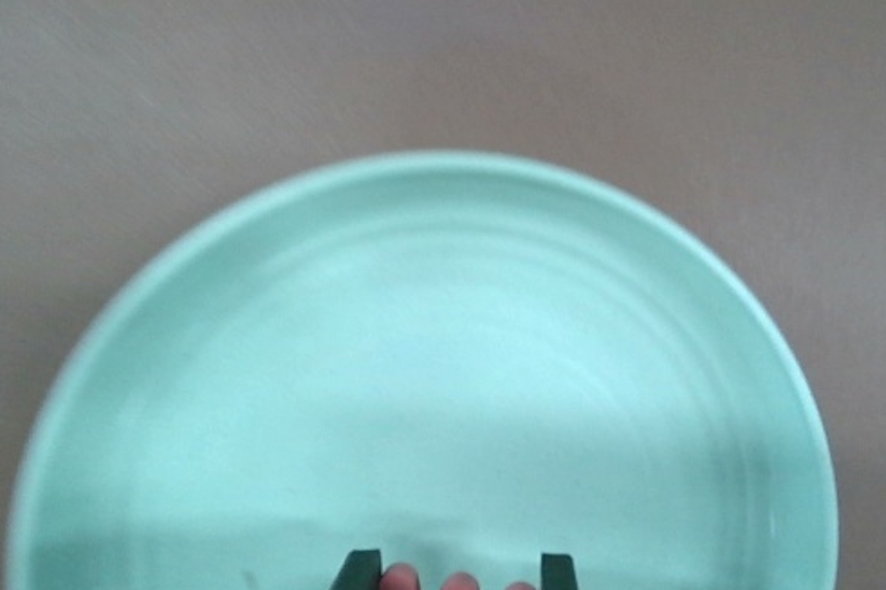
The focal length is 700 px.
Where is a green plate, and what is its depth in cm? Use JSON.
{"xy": [455, 361], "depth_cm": 18.6}
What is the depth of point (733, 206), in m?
0.20
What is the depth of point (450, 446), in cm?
18.7
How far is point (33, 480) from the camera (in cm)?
15.2
